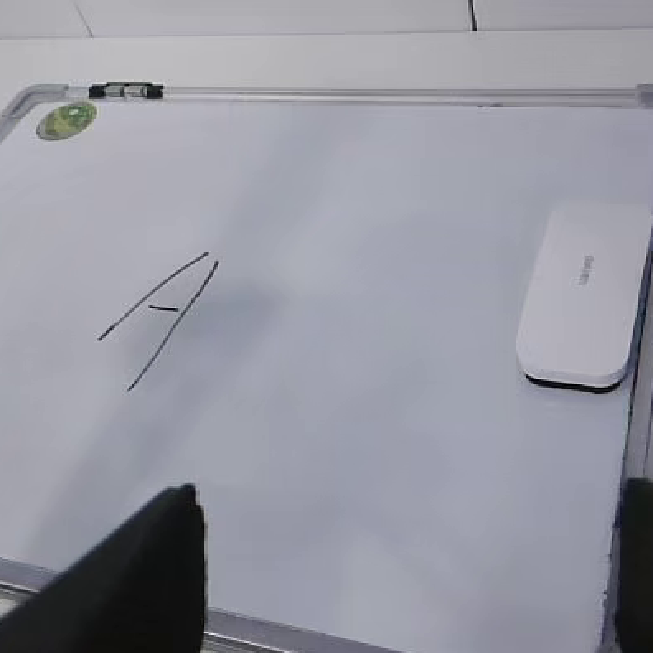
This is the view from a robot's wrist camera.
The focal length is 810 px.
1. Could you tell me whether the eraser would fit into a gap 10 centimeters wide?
yes
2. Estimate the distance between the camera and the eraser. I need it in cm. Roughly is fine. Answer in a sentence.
The camera is 45 centimeters from the eraser.
